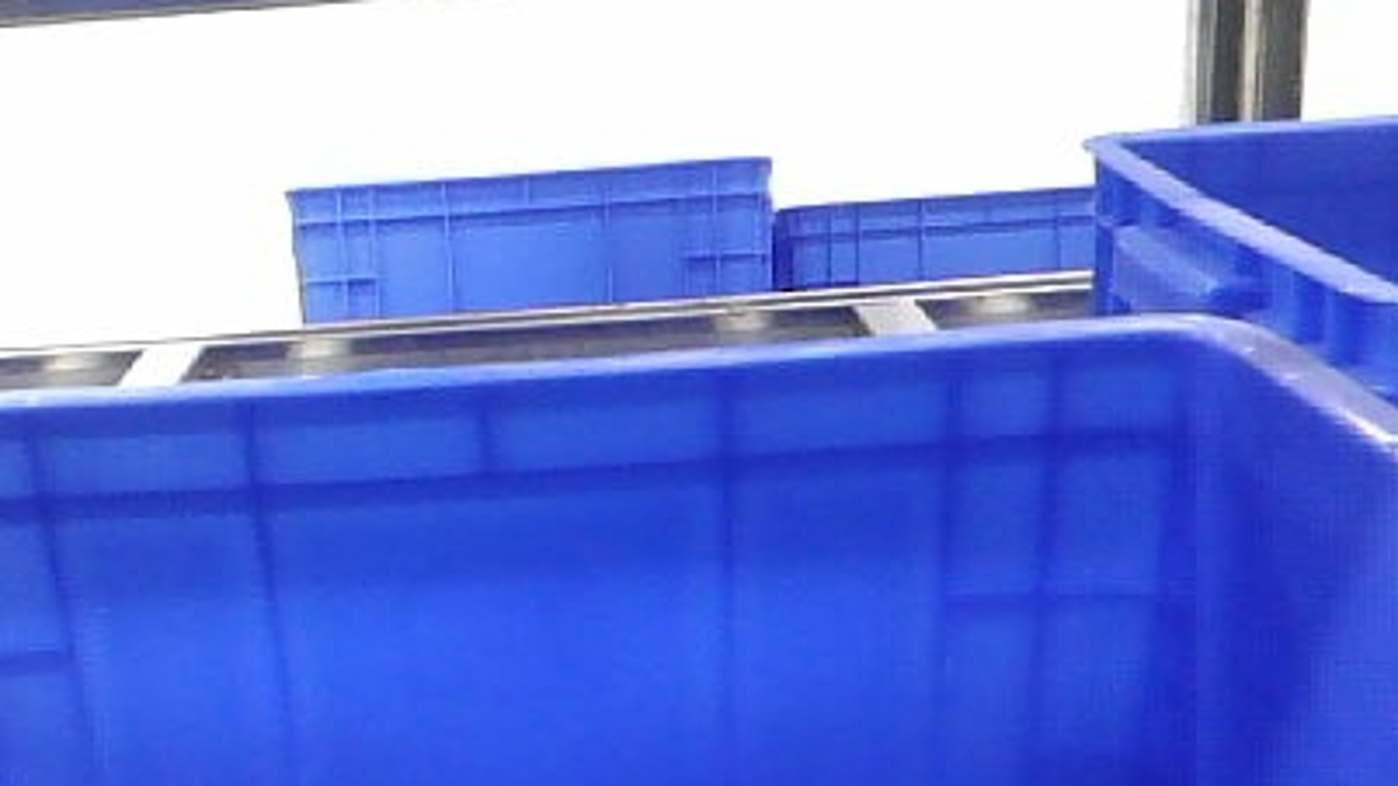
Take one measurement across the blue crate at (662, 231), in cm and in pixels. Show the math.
Real size ≈ 41.8 cm
Edges: (297, 257), (769, 224)
Size in the image = √((769 - 297)² + (257 - 224)²) = 473 px
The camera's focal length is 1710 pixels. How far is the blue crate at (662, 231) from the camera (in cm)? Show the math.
Distance from the camera = focal length · real size / size in the image = 1710 · 41.8 / 473 = 151.1 cm
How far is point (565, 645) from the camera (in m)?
0.52
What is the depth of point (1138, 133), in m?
0.79
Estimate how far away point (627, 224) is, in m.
1.51
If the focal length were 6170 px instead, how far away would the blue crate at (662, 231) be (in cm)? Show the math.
Distance from the camera = focal length · real size / size in the image = 6170 · 41.8 / 473 = 545.3 cm
